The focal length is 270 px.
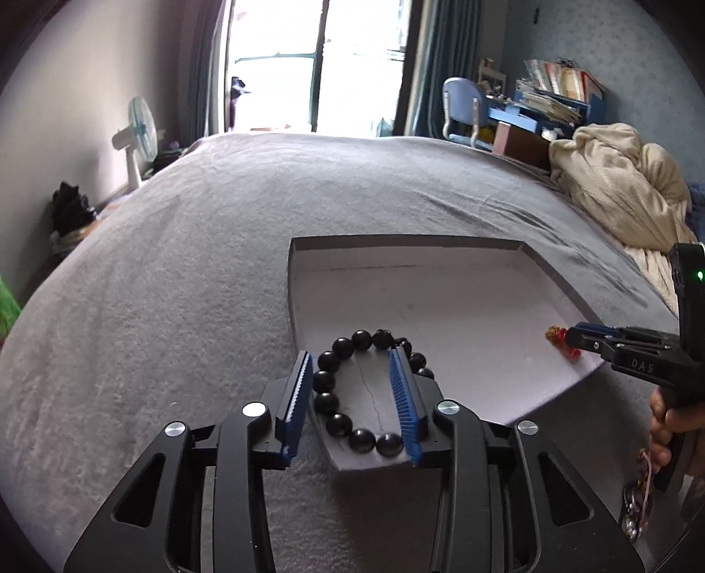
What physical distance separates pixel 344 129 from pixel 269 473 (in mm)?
2772

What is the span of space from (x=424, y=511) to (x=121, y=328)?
24.9cm

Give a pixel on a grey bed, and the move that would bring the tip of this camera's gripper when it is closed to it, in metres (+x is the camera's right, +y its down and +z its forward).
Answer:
[176,265], offset (-0.178, -0.061, 0.101)

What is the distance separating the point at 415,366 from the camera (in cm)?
16.6

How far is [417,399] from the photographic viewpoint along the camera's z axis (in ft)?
0.269

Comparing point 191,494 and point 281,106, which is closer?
point 191,494

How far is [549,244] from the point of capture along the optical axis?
396 millimetres

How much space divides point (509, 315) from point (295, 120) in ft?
9.042

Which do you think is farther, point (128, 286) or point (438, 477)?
point (128, 286)

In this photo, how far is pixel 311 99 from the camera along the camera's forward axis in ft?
6.644

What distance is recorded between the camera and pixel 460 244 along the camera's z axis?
28.2 cm

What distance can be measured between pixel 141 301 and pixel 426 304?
0.259m

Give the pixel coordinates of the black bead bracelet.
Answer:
[368, 388]

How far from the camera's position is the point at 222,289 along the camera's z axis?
0.217 metres

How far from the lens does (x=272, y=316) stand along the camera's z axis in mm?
204

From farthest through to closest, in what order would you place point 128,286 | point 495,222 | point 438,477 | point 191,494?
point 495,222 → point 128,286 → point 438,477 → point 191,494

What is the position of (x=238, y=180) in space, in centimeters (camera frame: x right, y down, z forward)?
(-20.2, -19.6, 42.3)

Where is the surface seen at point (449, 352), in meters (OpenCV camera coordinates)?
(0.075, 0.047, 0.196)

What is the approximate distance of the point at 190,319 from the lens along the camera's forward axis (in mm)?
186
